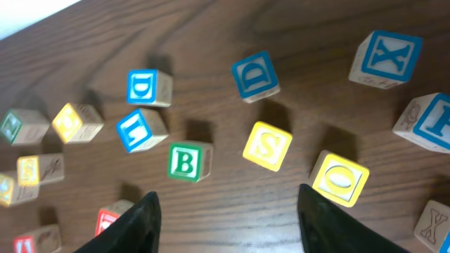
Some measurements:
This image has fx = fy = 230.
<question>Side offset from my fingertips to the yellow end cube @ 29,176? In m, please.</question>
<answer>left: 0.210 meters</answer>
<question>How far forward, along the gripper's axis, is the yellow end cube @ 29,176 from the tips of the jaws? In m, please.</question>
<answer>0.126 meters</answer>
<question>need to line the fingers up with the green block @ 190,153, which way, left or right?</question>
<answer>left</answer>
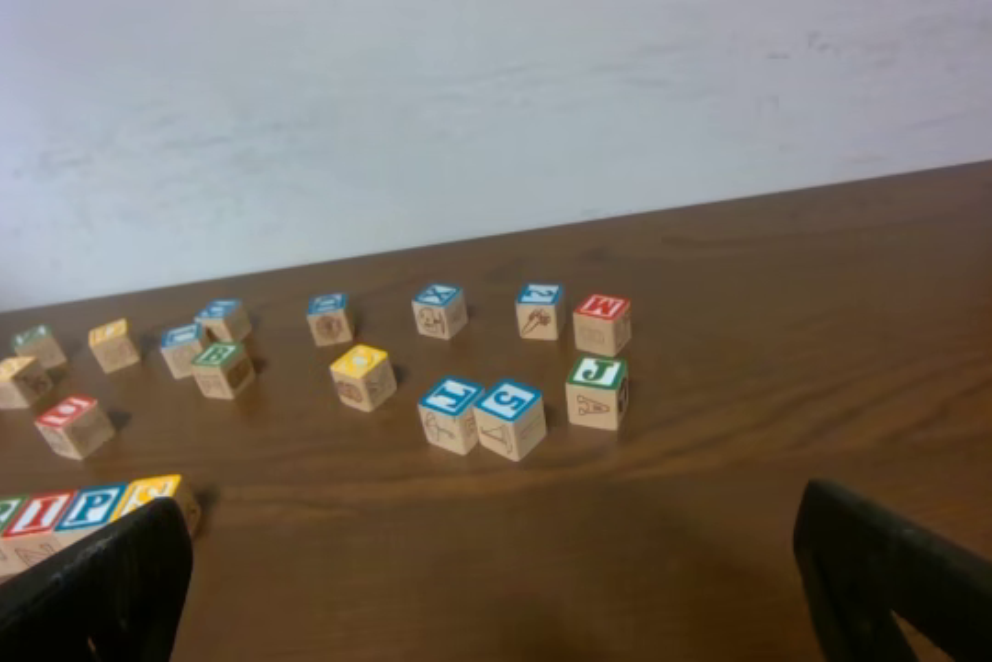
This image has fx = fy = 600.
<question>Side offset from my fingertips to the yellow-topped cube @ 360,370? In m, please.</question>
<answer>left: 0.079 meters</answer>
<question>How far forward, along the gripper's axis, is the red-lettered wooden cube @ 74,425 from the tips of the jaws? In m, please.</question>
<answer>0.257 meters</answer>
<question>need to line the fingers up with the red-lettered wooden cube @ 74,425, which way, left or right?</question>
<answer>left</answer>
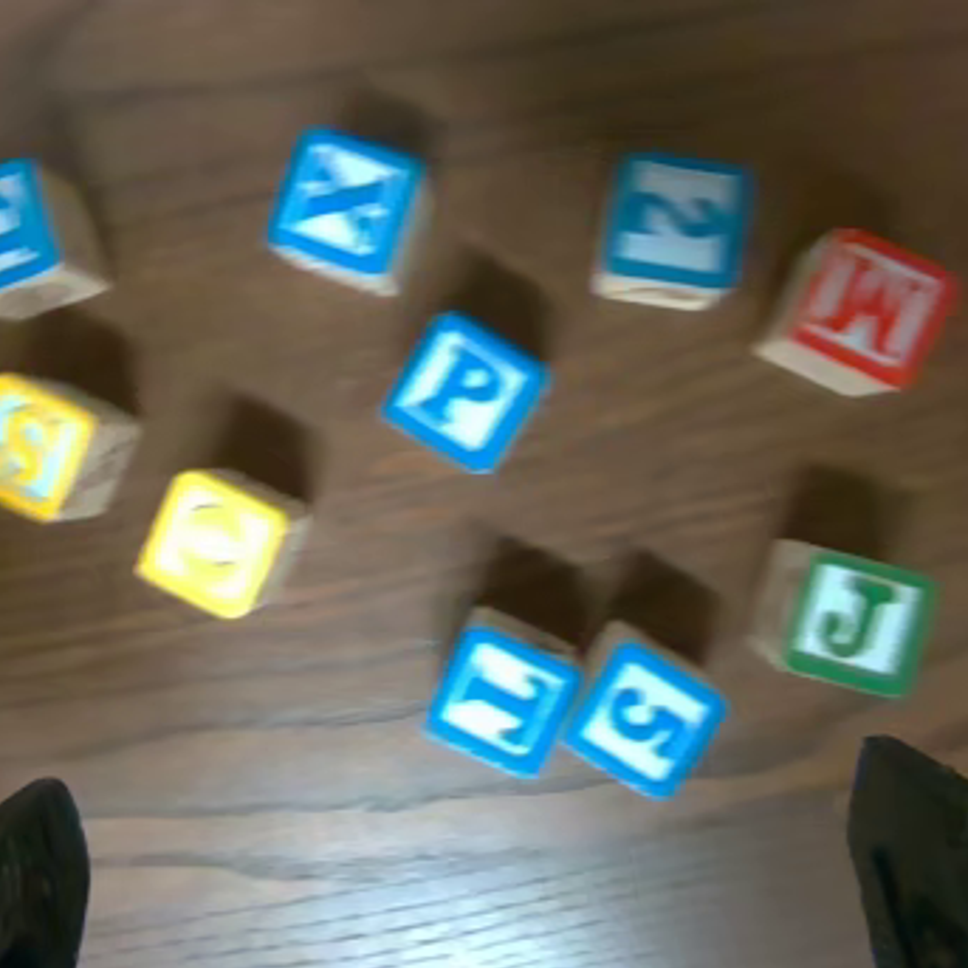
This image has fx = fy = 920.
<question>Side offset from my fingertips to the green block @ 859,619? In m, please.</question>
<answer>right: 0.099 meters</answer>
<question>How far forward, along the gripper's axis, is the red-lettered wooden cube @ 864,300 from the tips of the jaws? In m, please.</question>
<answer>0.143 meters</answer>
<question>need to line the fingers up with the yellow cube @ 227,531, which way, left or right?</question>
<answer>left</answer>
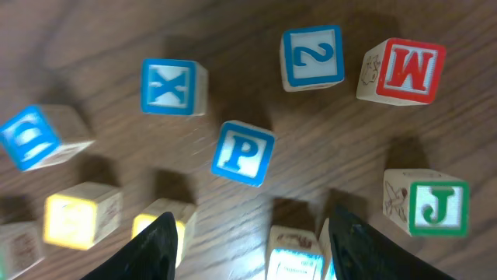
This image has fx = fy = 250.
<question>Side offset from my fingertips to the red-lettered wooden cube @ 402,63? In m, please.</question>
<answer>right: 0.081 meters</answer>
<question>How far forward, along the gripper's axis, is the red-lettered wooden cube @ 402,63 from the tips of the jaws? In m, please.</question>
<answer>0.062 meters</answer>
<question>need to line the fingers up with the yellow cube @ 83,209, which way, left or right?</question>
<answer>left</answer>
